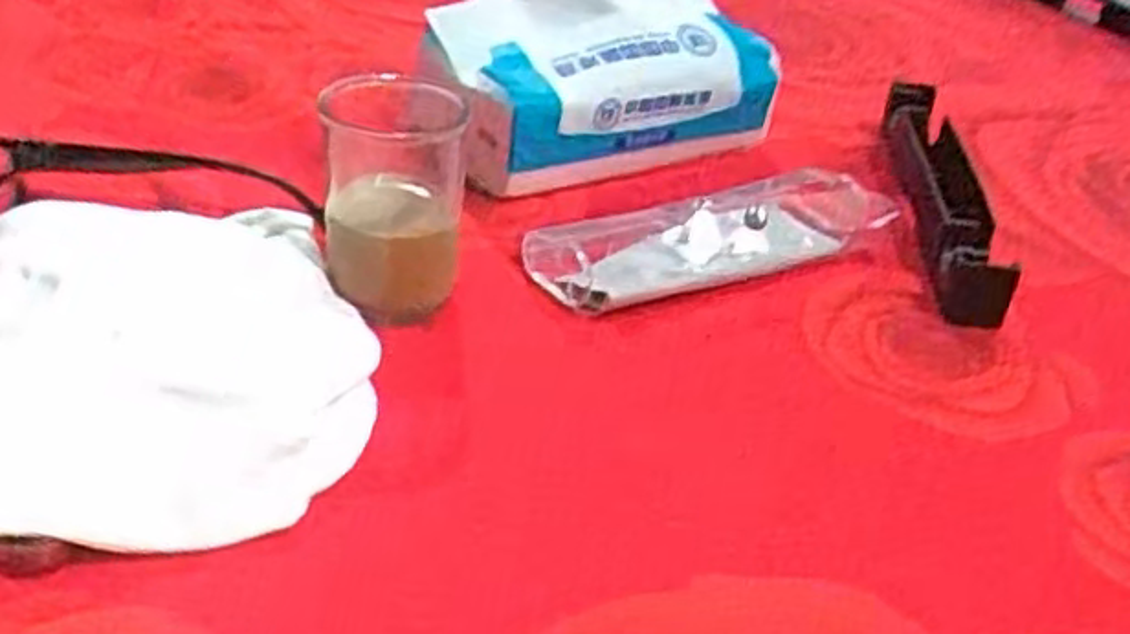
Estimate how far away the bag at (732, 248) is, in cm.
48.1
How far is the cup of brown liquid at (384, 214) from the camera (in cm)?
42.3
